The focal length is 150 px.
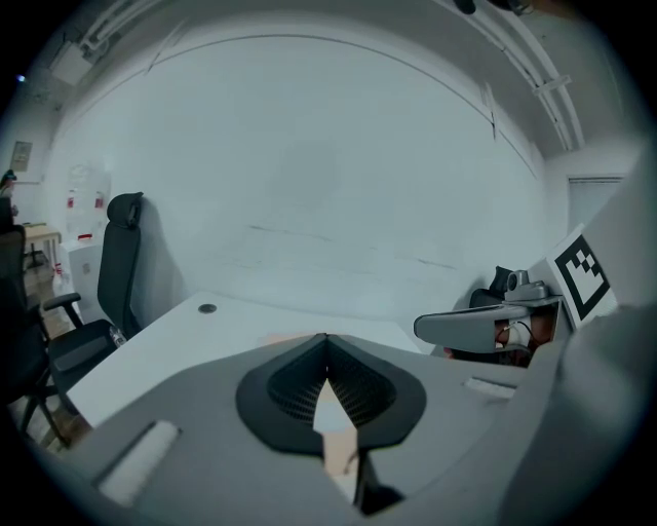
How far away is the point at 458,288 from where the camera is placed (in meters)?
0.722

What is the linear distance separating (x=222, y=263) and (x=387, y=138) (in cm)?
87.9

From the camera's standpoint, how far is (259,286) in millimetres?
603

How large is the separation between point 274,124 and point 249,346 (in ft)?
2.617

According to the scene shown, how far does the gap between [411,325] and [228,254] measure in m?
0.930

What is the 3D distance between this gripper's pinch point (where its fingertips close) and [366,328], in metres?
0.566

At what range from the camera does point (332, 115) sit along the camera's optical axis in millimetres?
500

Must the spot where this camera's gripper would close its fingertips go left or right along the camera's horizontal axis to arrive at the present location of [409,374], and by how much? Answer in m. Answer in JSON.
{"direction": "right", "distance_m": 0.026}

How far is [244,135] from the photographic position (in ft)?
1.571

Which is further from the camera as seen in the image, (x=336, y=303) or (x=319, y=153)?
(x=336, y=303)

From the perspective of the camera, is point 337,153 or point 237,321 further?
point 337,153

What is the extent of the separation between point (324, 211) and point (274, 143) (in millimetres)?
340

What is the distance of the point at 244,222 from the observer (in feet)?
1.807

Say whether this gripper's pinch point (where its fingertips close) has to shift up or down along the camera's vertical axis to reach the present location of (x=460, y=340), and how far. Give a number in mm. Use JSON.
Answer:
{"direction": "down", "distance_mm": 20}

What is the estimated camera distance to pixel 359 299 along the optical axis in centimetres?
66.0

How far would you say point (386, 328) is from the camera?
62.3cm

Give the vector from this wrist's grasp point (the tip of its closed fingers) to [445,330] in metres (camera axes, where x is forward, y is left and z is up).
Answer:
(0.007, -0.101, -0.013)

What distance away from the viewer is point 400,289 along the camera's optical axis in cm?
67.4

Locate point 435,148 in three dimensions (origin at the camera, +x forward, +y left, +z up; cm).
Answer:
(56.6, -52.4, 54.2)

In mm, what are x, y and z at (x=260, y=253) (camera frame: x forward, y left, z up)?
(580, 267, 25)

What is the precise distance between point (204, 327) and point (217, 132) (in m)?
0.760

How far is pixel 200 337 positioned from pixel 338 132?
2.832 ft

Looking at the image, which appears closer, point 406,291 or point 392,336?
point 392,336

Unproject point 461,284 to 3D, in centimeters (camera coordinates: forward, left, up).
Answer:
(72.0, -76.2, -14.0)

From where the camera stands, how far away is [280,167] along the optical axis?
0.526 meters
